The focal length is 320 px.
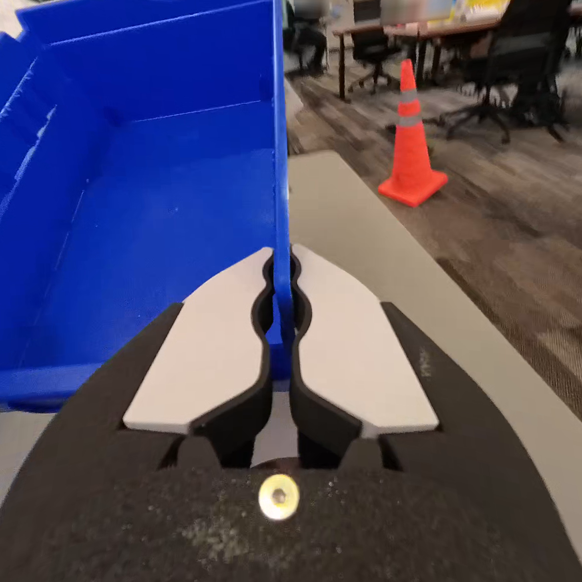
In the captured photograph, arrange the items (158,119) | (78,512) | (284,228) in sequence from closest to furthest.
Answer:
1. (78,512)
2. (284,228)
3. (158,119)

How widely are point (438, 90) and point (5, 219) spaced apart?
4.494 meters

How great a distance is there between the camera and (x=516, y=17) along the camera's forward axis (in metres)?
1.970

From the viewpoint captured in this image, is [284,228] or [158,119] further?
[158,119]

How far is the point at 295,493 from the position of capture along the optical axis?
0.052 meters

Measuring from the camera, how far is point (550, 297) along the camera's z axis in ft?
4.181

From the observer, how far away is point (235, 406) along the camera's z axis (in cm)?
6.8

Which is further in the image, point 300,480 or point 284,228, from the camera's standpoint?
point 284,228

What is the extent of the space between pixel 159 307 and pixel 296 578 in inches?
7.51

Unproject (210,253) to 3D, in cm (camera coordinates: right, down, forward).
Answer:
(-5.7, -2.8, 22.5)

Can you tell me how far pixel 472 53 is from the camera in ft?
7.535

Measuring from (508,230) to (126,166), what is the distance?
1.804m

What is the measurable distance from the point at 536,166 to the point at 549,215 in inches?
24.79

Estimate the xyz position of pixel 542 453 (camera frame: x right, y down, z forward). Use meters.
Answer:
(0.175, 0.112, 0.237)

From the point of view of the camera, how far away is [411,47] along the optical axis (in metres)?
2.365

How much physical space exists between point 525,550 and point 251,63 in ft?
1.105

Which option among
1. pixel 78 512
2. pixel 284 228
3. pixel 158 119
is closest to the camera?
pixel 78 512

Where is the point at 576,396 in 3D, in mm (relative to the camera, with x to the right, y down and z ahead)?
(839, 307, 992)

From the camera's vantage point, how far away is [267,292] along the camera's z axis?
9.9 cm

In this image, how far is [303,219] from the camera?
515 mm

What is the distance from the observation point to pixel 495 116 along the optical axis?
8.345ft

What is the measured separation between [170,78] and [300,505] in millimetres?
345

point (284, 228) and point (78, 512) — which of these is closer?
point (78, 512)
